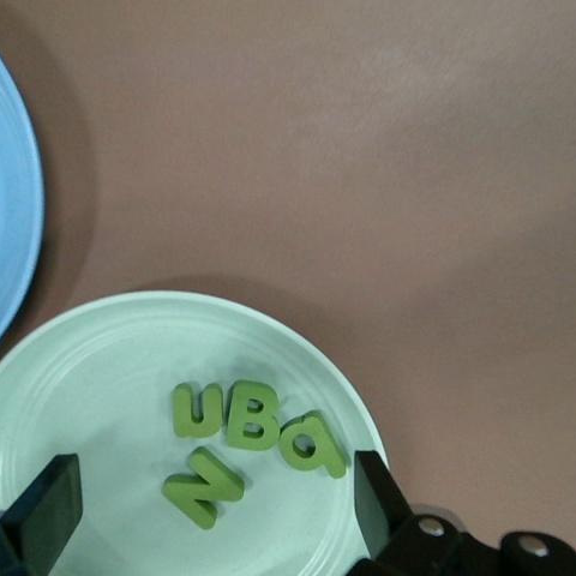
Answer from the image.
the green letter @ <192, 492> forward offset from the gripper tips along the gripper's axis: 2 in.
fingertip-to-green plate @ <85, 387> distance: 4 in.
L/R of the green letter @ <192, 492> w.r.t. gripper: Left.
